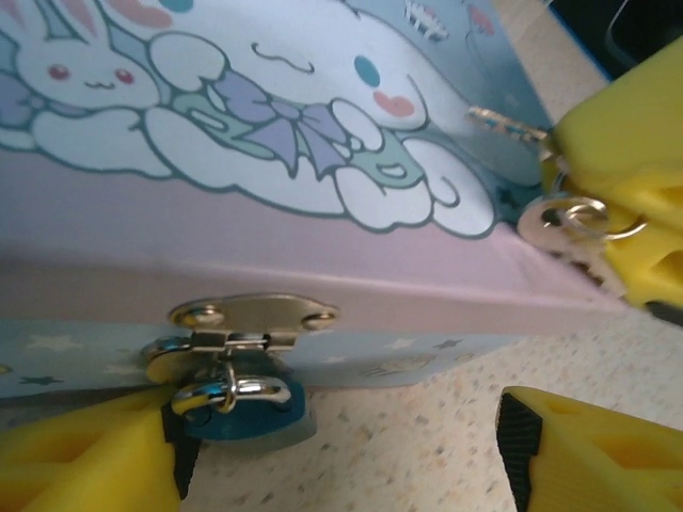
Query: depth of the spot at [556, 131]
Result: The spot at [556, 131] sits about 0.071m away.
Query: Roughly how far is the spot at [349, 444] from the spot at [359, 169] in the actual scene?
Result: About 0.087m, straight-line.
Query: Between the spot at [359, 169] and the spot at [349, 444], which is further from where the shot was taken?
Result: The spot at [349, 444], by depth.
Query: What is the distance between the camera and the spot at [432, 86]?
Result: Somewhere near 0.091m.
